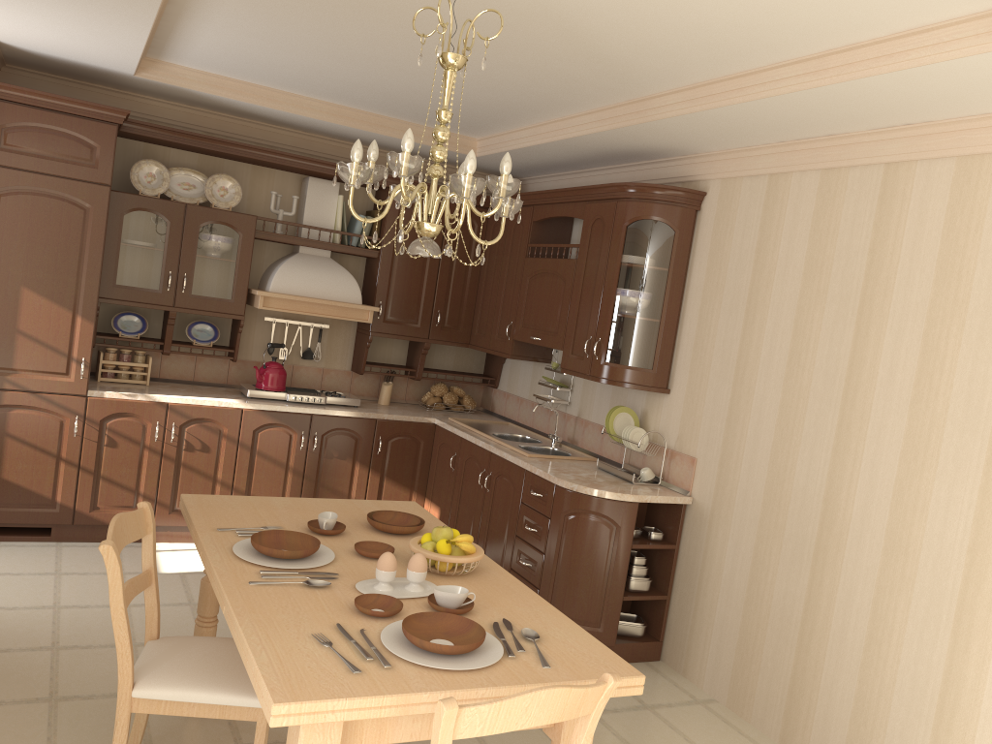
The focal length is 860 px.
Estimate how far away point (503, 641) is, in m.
2.155
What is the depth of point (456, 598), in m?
2.288
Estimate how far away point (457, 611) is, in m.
2.301
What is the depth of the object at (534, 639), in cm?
213.6
